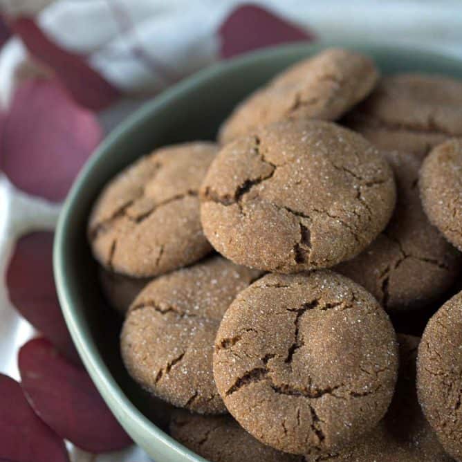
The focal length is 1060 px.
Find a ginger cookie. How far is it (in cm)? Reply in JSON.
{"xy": [297, 196], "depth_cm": 34.6}
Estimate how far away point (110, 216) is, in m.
0.387
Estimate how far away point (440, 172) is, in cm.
35.3
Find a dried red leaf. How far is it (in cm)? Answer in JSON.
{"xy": [37, 289], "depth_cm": 41.1}
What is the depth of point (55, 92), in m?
0.459
